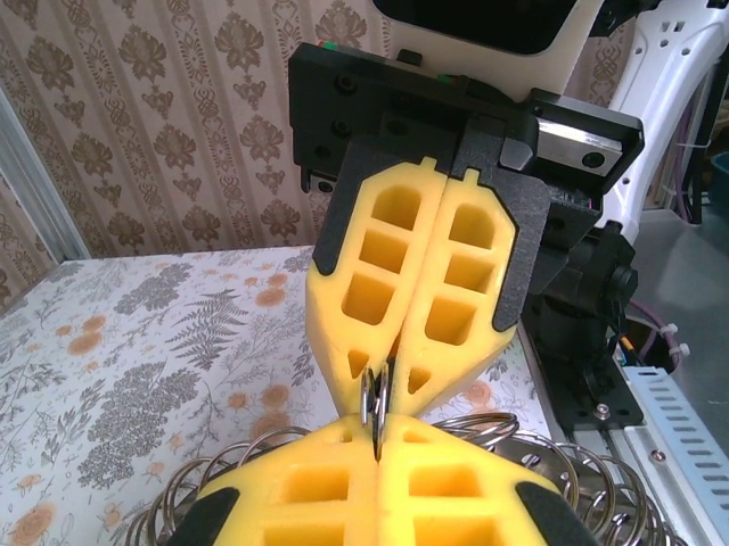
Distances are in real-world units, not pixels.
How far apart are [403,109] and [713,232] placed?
0.684 meters

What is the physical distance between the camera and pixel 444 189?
110 mm

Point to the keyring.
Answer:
(381, 399)

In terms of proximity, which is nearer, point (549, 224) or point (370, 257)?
point (370, 257)

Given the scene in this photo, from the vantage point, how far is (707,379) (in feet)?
1.360

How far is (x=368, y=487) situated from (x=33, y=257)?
2.897ft

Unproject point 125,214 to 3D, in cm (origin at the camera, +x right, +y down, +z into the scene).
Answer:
(-42.0, -10.3, 76.3)

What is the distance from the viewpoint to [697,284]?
1.731 feet

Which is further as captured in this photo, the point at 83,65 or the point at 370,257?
the point at 83,65

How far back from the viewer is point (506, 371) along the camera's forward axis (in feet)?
1.476

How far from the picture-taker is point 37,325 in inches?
23.70

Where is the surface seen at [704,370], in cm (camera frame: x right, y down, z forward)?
(32.5, 9.3, 42.4)

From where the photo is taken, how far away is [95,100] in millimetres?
654

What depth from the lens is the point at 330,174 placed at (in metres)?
0.153

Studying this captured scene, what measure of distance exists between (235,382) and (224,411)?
38 mm

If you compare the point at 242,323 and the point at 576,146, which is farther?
the point at 242,323

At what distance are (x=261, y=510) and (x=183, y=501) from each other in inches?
14.29

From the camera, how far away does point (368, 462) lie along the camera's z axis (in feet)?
0.230
